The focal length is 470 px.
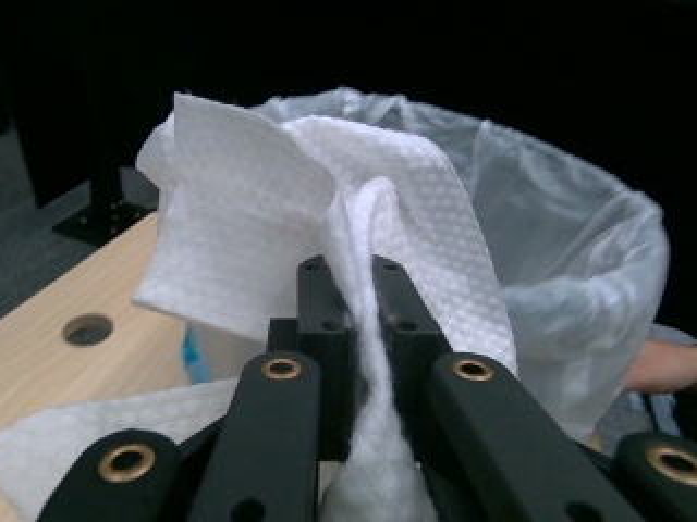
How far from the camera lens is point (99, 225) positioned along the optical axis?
1.621 m

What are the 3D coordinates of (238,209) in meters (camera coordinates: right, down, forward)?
(-0.033, -0.016, 0.141)

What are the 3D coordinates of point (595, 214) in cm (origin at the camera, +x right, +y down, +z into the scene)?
(14.4, -2.8, 29.1)

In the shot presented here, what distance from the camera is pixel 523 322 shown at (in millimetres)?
177

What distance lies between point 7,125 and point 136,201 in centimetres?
102.1

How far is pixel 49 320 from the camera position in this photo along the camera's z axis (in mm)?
460

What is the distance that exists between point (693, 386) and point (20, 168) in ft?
7.575

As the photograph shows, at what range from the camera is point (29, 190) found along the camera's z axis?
1.784 metres

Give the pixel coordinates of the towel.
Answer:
(323, 218)

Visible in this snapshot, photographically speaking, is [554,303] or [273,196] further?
[554,303]

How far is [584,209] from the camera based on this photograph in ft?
0.986

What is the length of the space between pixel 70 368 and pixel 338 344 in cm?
43.6

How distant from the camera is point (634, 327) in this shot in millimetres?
196

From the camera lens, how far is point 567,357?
7.55 inches

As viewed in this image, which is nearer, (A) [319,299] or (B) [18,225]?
(A) [319,299]

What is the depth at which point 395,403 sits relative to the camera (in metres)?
0.083

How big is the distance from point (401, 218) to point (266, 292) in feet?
0.155

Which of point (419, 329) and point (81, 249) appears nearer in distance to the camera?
point (419, 329)
